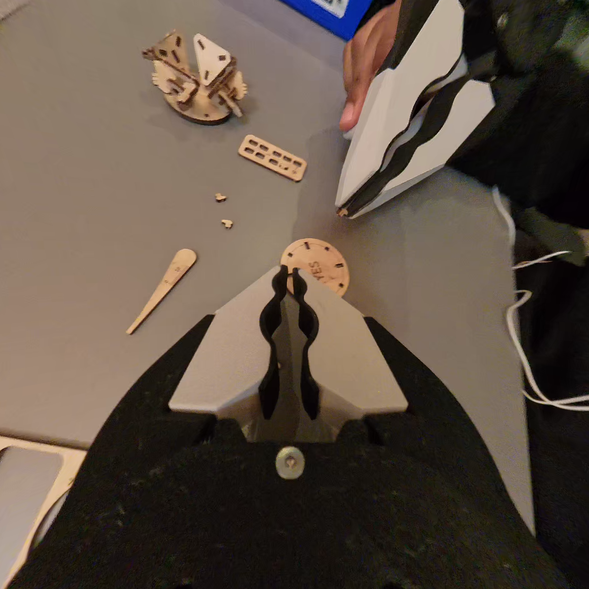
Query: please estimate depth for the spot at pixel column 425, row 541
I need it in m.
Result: 0.041 metres
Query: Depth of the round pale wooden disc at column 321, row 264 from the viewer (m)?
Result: 0.184 metres
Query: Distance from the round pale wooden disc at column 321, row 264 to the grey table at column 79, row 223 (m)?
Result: 0.154 metres
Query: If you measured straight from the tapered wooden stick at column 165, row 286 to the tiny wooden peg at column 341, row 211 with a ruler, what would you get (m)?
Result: 0.114 metres
